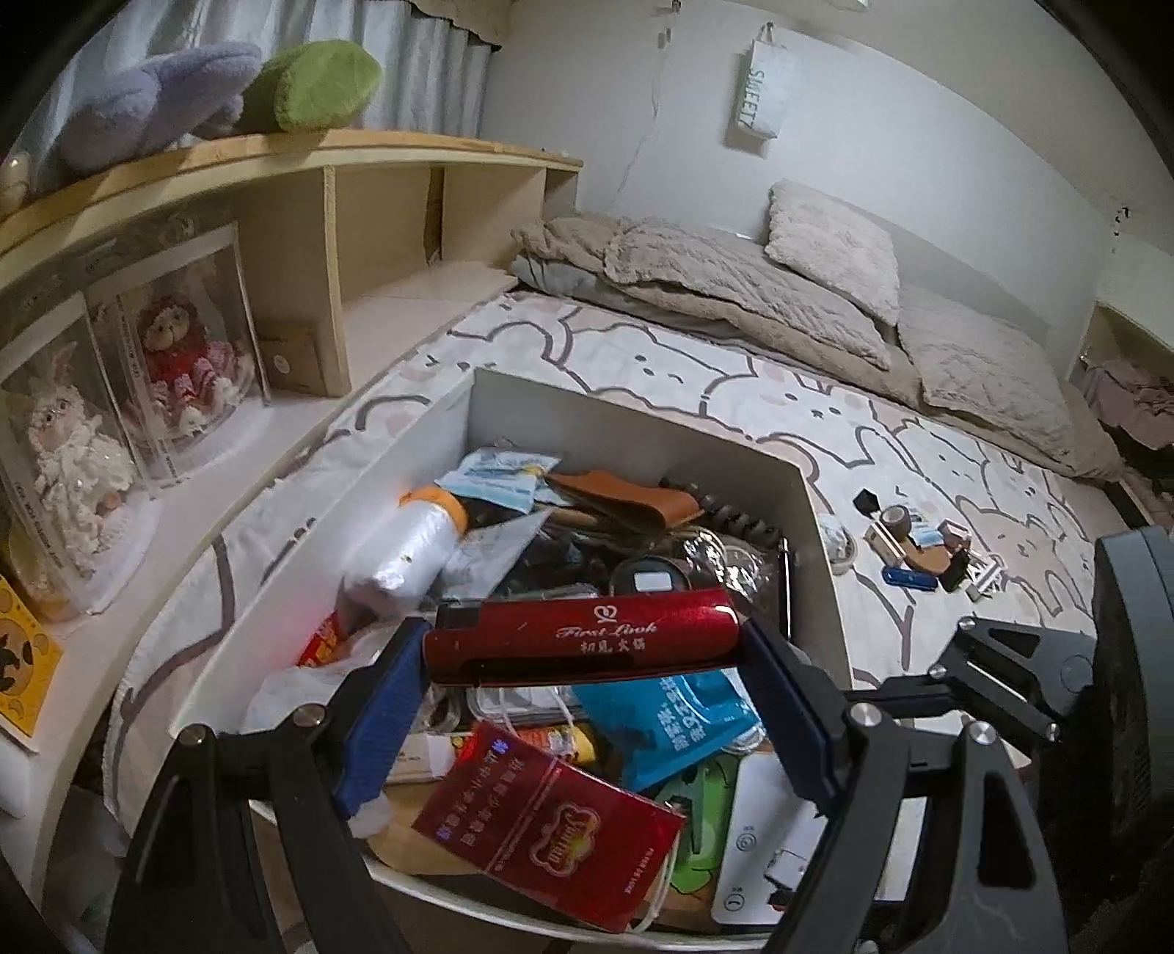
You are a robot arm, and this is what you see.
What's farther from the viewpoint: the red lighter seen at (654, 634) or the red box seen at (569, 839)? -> red box
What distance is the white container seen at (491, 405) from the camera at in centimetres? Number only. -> 33.9
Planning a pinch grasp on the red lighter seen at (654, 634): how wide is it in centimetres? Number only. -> 2.1
